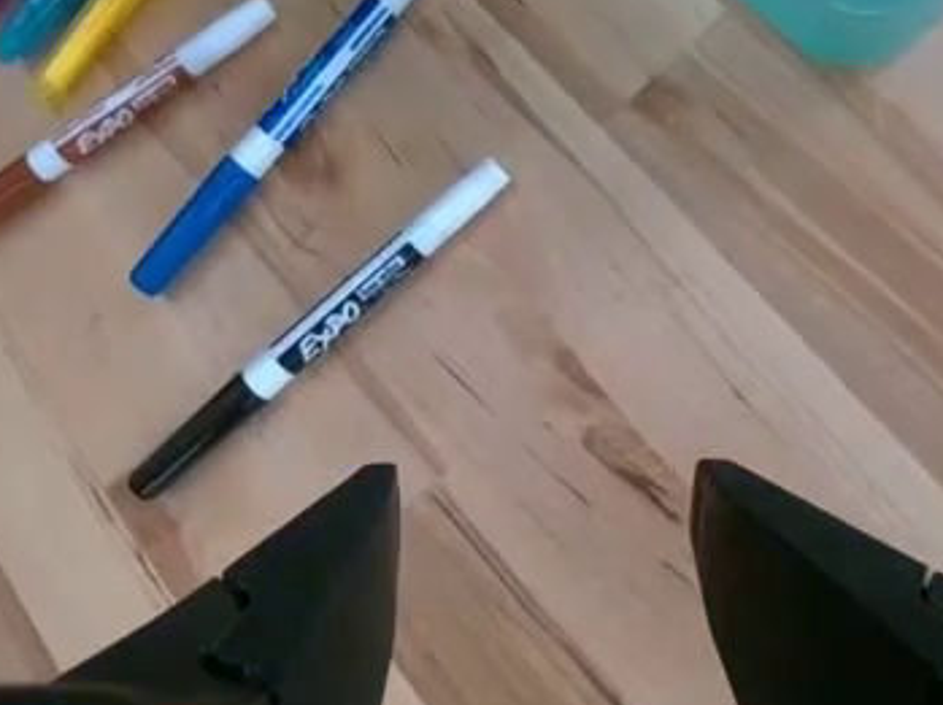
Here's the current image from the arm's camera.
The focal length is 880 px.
**How far does the TCP still need to travel forward to reach the level of the black marker located at (317,330)?
A: 4.9 in B: 0.7 in C: 1.3 in D: 2.6 in**
A

**Q: lateral offset of the black marker located at (317,330) from the end effector's fingertips.
A: 2.1 in to the right B: 2.1 in to the left**
B

